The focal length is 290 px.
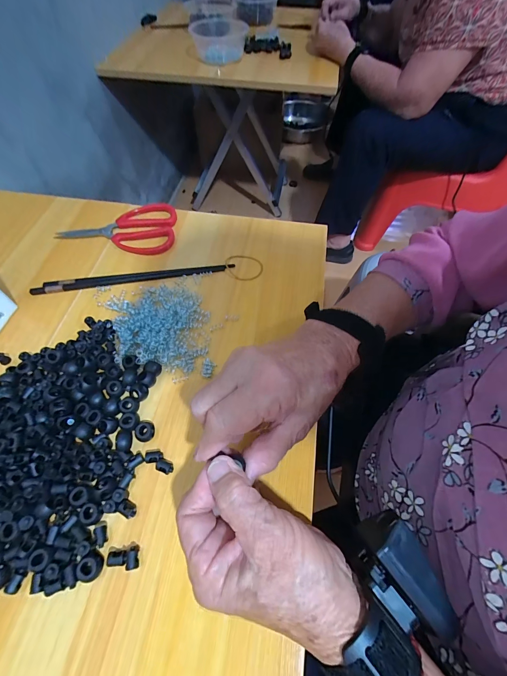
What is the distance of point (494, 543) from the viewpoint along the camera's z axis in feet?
0.610

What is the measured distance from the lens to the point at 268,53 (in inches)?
30.19

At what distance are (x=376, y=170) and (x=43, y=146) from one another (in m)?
0.828

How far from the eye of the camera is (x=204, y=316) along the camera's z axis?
34.1 centimetres

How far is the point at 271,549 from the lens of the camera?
0.534ft

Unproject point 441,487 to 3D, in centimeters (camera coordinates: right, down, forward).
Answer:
(14.4, 11.5, 22.4)

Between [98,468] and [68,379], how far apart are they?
0.098 m

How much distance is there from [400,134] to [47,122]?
822 mm

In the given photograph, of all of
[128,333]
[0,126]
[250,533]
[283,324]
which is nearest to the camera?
[250,533]

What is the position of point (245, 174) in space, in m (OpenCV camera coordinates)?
(-0.035, -0.748, 1.339)

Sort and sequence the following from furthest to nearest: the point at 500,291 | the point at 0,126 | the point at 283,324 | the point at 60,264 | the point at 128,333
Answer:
1. the point at 0,126
2. the point at 60,264
3. the point at 283,324
4. the point at 128,333
5. the point at 500,291

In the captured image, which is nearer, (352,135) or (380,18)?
(352,135)

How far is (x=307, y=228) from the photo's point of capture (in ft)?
1.414

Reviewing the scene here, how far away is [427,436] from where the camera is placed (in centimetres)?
26.5

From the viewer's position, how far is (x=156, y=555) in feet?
0.758

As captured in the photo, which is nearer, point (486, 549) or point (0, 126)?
point (486, 549)

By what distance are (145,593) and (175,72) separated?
969mm

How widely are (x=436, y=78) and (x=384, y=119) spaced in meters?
0.111

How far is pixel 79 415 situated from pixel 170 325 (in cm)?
12.1

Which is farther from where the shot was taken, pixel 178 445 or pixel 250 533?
pixel 178 445

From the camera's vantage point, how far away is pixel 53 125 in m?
0.660

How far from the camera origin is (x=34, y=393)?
288mm

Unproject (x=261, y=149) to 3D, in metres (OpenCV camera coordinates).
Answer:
(0.032, -0.779, 1.210)
